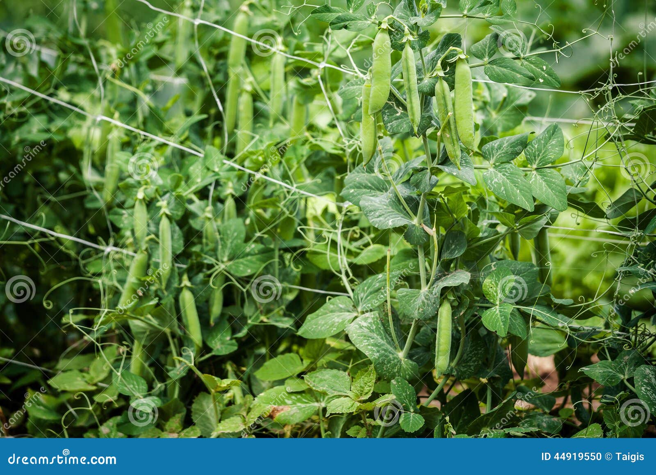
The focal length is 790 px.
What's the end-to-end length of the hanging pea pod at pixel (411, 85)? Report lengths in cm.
7.4
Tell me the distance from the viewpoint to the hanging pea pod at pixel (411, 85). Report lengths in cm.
60.1
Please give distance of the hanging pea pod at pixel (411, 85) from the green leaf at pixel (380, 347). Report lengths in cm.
22.7
